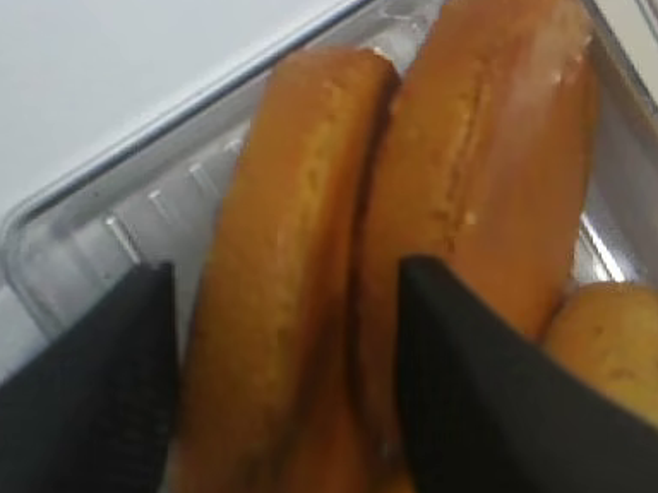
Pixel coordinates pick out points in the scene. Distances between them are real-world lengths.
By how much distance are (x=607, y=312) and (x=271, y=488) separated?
94mm

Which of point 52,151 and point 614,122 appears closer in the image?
point 52,151

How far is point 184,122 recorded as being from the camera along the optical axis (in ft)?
0.632

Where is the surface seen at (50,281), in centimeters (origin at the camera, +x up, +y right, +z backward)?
(-0.8, -6.4, -19.2)

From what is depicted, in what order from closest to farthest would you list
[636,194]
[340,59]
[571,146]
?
[340,59] < [571,146] < [636,194]

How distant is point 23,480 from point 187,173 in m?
0.135

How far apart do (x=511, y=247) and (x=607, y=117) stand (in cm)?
7.6

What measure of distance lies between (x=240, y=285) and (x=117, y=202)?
86mm

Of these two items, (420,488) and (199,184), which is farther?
(199,184)

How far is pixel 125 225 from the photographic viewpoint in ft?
0.635

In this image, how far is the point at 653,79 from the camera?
0.693 ft

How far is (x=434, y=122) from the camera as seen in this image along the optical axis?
129 mm

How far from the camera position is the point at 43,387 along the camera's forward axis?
0.083 metres

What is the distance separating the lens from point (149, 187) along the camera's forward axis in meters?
0.193

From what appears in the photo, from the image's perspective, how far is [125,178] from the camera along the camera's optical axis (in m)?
0.192

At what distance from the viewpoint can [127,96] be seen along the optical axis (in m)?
0.189

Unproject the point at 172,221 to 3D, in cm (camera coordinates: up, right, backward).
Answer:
(0.6, -3.7, -19.6)

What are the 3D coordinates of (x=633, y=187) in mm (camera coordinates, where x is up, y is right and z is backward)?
(15, 76, -217)

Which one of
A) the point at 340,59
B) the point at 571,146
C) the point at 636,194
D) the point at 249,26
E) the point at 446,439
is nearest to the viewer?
the point at 446,439

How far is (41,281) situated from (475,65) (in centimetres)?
11.2

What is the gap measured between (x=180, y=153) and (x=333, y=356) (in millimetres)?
83

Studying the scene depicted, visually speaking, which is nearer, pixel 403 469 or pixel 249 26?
pixel 403 469

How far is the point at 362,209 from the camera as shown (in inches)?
5.15
